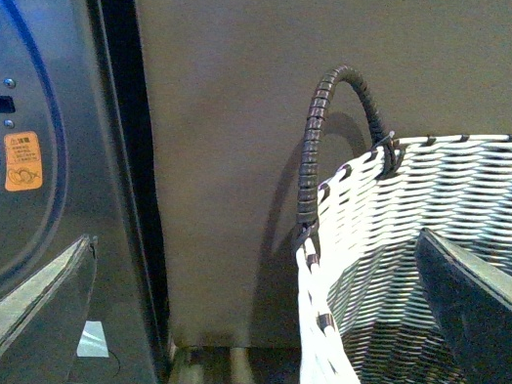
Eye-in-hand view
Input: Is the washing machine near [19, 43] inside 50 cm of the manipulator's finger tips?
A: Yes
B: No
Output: A
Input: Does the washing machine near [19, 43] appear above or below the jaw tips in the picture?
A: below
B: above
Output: B
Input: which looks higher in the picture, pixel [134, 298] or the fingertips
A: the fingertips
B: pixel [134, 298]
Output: A
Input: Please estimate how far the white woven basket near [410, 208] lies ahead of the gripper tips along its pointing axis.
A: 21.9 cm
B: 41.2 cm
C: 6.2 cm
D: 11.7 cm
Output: A
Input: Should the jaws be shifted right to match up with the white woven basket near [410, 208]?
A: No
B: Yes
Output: B
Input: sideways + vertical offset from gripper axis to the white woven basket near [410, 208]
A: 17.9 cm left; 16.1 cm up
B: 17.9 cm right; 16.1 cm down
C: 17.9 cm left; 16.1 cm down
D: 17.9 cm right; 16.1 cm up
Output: B
